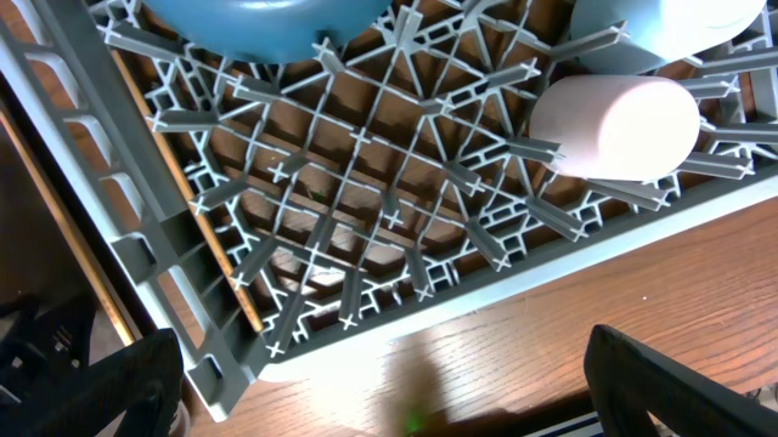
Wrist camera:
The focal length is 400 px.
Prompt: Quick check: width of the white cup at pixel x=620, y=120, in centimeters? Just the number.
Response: 5.9

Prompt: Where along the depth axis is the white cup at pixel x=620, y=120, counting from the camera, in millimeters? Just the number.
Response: 216

